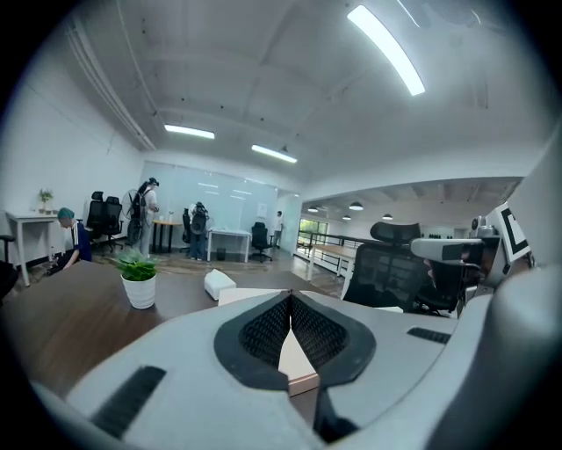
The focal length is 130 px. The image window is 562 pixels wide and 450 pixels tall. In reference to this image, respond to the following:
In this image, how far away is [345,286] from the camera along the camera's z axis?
184.0cm

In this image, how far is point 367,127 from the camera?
2.53 metres

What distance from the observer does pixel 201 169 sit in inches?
131.09

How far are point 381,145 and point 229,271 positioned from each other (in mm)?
4262

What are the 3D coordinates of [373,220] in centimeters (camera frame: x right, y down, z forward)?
(436.2, -24.3, 588.3)

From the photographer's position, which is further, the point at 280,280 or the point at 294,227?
the point at 294,227

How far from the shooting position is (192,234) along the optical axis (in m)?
2.71

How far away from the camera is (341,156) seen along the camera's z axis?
11.271ft

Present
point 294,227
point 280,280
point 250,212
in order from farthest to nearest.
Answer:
point 294,227 > point 250,212 > point 280,280

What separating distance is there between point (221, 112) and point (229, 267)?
147.77 inches

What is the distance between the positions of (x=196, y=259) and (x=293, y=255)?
318.2cm

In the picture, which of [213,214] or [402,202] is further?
[402,202]

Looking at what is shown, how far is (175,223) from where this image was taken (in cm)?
259.1

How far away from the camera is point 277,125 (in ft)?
10.12

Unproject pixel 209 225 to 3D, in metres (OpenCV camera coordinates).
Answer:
(-2.171, 0.011, 3.482)

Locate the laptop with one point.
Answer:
[298,359]

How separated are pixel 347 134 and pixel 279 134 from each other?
183.6 centimetres

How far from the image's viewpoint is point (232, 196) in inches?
147.38
